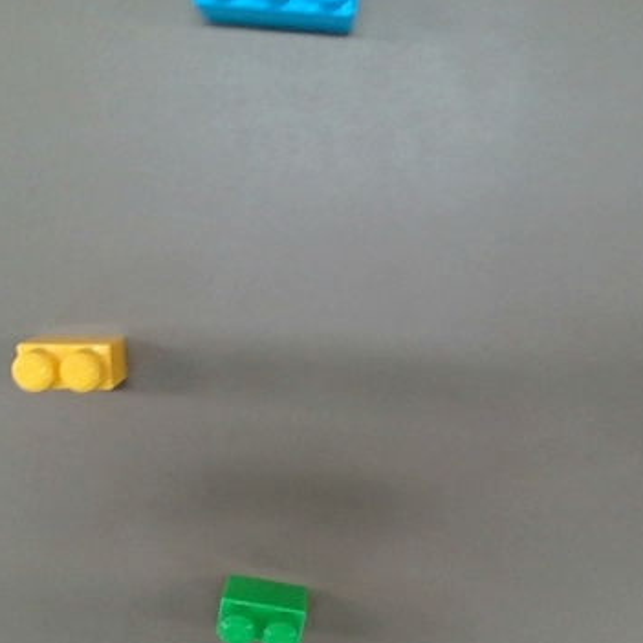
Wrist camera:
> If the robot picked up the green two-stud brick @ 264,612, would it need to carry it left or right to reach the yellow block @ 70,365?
Left.
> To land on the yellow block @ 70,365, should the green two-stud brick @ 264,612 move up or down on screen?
Up.
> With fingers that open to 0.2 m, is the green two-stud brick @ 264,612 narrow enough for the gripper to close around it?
Yes.
